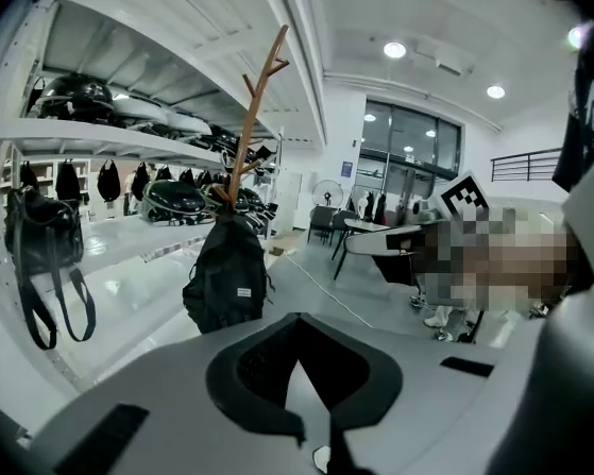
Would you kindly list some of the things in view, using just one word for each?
Shelves, bags, fan, table, chairs, window, lights, railing

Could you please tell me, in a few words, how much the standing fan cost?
Sorry, the photo can't tell.

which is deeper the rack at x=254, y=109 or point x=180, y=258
point x=180, y=258

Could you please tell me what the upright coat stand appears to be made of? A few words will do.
It looks like wood.

